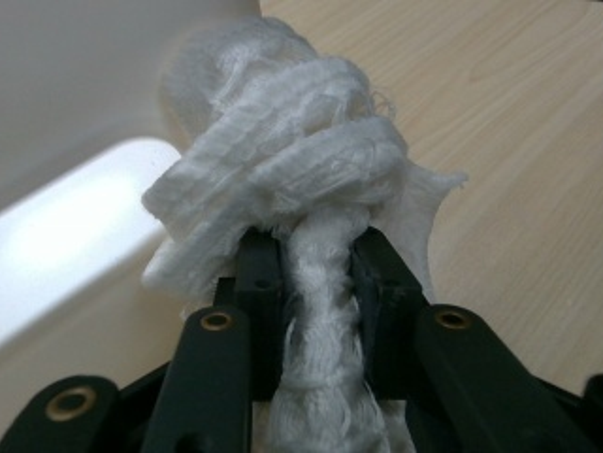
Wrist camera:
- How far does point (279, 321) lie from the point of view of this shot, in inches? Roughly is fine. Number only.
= 3
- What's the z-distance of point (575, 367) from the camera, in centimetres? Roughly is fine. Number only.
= 15
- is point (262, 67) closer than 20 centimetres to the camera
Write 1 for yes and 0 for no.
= 1
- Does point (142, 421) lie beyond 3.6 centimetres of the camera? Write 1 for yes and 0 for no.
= 1
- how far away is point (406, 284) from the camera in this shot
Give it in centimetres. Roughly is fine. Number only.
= 8
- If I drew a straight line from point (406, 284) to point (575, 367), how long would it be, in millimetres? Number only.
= 114
